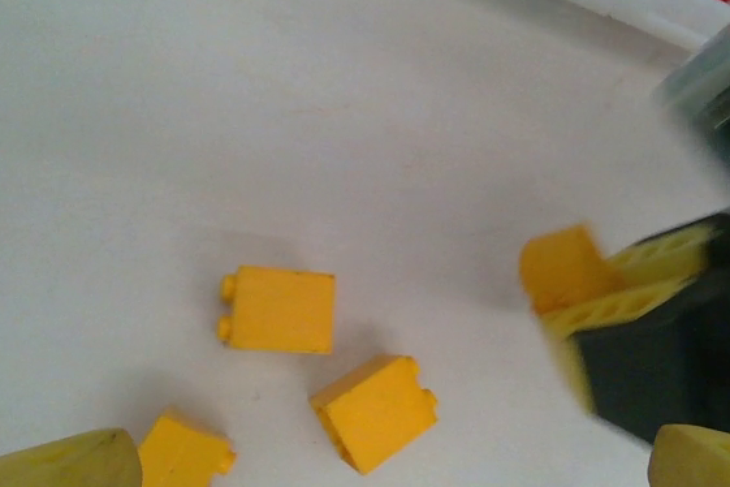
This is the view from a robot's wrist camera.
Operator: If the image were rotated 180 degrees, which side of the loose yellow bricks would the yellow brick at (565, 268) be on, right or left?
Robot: Left.
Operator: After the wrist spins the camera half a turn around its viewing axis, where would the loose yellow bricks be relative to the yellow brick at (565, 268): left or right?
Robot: Right.
